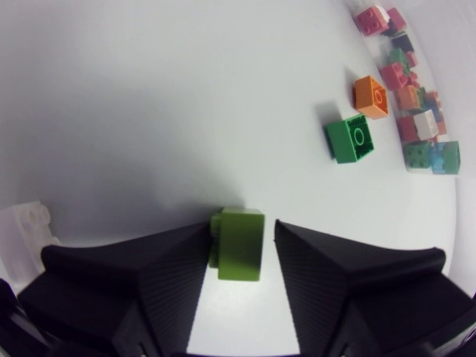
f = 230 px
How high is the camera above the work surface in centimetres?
11.7
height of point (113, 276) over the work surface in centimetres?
5.6
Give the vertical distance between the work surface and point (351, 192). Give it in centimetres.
0.0
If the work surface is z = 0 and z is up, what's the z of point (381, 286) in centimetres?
9.0
